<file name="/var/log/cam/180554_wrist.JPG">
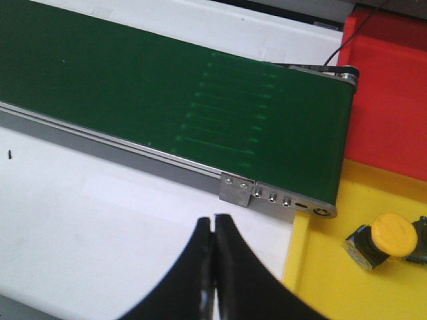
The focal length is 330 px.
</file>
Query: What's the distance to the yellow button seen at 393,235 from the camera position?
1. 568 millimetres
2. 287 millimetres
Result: 2. 287 millimetres
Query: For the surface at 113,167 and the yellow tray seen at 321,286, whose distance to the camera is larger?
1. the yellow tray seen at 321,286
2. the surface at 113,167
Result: 2. the surface at 113,167
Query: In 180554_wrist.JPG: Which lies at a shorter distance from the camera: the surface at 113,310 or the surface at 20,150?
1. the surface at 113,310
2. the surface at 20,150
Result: 1. the surface at 113,310
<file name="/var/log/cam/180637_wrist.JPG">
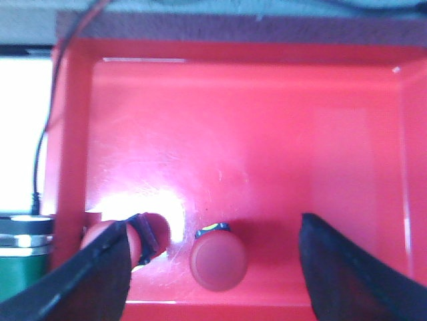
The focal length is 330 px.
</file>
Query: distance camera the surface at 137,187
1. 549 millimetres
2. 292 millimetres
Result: 2. 292 millimetres
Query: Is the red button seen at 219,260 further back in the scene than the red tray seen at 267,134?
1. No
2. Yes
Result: 1. No
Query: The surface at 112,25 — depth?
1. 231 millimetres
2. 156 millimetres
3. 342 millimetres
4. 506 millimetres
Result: 1. 231 millimetres
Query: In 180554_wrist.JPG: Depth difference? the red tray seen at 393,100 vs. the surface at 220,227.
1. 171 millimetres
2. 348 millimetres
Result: 2. 348 millimetres
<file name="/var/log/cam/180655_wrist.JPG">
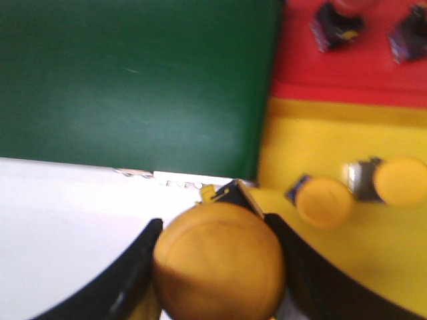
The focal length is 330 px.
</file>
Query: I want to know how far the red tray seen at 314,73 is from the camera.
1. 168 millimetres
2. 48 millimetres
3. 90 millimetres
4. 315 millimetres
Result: 4. 315 millimetres
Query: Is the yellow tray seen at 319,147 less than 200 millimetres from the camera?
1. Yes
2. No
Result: 2. No
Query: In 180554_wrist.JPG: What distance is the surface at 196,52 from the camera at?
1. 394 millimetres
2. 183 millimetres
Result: 1. 394 millimetres
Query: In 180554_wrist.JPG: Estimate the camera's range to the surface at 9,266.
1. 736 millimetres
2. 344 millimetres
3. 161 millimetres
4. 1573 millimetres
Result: 2. 344 millimetres
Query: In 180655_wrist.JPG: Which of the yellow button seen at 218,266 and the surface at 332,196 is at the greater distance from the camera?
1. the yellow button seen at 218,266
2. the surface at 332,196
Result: 2. the surface at 332,196
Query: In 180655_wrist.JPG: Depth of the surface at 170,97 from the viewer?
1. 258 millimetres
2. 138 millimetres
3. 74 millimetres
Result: 1. 258 millimetres
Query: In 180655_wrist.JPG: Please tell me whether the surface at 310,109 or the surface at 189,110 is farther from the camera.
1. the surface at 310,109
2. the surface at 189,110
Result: 1. the surface at 310,109
